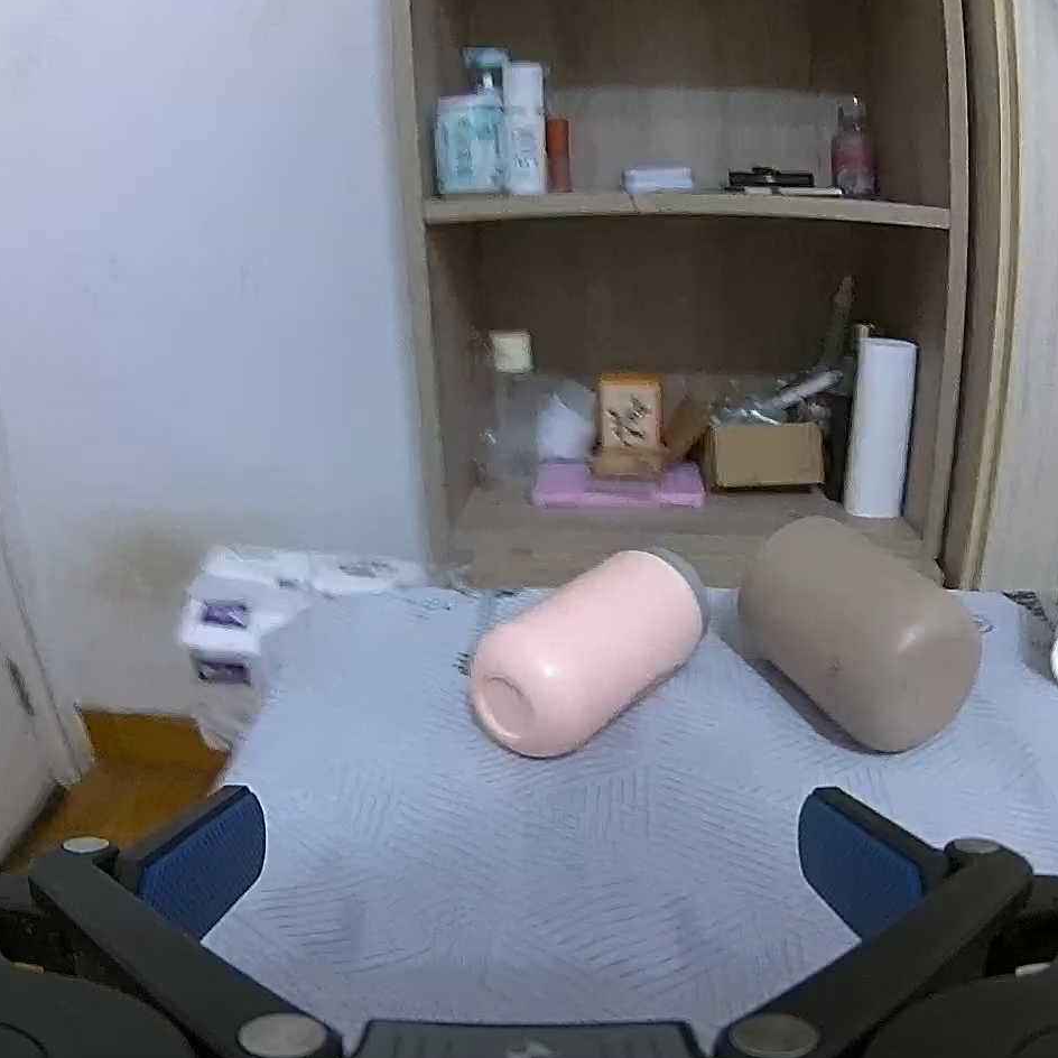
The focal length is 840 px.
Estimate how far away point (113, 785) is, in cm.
142.4
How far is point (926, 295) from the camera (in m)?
0.687
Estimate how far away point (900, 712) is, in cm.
32.3
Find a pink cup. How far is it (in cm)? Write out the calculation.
Position in the image: (553, 673)
Edges: (553, 593), (625, 708)
Size in pixels = √((625 - 553)² + (708 - 593)²) = 136 px
Actual size ≈ 5.8 cm
Distance = focal length · actual size / size in pixels = 840 · 5.8 / 136 = 35.8 cm
